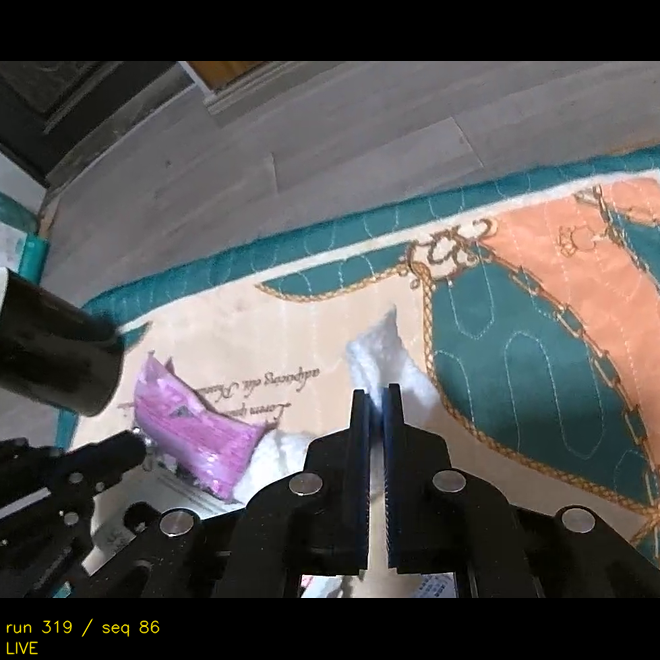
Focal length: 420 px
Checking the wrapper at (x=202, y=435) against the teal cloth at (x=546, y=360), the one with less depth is the teal cloth.
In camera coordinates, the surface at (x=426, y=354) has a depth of 19 cm.
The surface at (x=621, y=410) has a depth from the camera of 14 cm.
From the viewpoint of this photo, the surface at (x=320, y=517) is 8 cm away.
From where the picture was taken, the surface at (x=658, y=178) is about 15 cm away.
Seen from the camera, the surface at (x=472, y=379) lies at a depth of 18 cm.
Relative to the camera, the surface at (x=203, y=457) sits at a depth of 21 cm.
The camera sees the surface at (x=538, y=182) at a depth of 19 cm.
